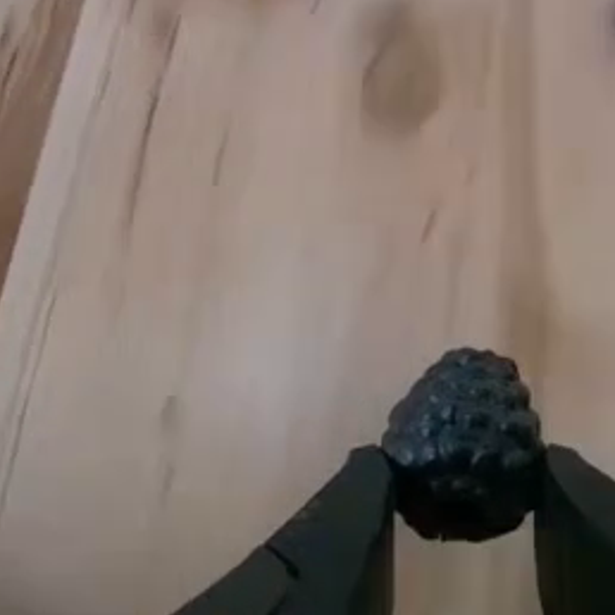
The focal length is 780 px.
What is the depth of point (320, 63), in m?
0.163
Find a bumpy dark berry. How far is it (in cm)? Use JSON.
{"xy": [461, 442], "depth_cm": 10.2}
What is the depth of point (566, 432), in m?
0.149
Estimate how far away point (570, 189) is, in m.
0.169
